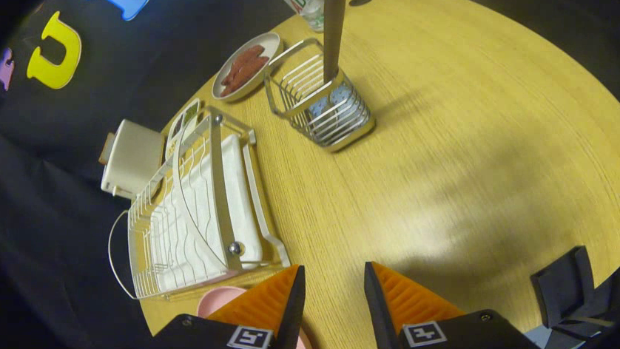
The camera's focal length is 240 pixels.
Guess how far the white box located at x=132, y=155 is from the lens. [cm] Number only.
50.9

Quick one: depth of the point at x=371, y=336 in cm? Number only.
17.8

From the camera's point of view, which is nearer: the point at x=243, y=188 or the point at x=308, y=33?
point at x=243, y=188

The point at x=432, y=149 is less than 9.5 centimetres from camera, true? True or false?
false

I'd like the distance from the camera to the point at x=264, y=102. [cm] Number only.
40.0

